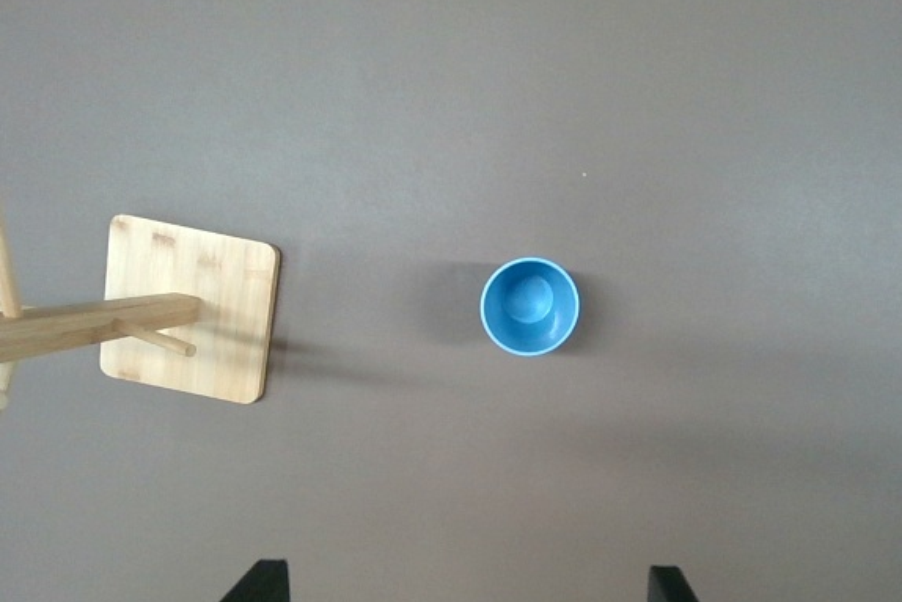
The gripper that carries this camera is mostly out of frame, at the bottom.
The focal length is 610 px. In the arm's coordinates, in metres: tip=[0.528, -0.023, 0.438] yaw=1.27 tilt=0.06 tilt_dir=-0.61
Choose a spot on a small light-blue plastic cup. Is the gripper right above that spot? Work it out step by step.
Small light-blue plastic cup: at (528, 299)
Where the gripper would land: (505, 368)
Gap right in the picture ≈ 0.023 m
Gap up in the picture ≈ 0.067 m
Picture right, in the arm's axes = (cos(yaw), sin(yaw)) = (cos(1.27), sin(1.27)) = (0.296, 0.955)
Picture up, in the arm's axes = (-sin(yaw), cos(yaw)) = (-0.955, 0.296)
Move = gap right * picture right + gap up * picture up = 0.023 * (0.296, 0.955) + 0.067 * (-0.955, 0.296) = (-0.057, 0.042) m
Goal = tip + move = (0.528, -0.023) + (-0.057, 0.042) = (0.471, 0.019) m
Distance to move = sqrt((-0.057)^2 + 0.042^2) = 0.071 m
Lined up (within 0.02 m)? 0.071 >= 0.02, so no
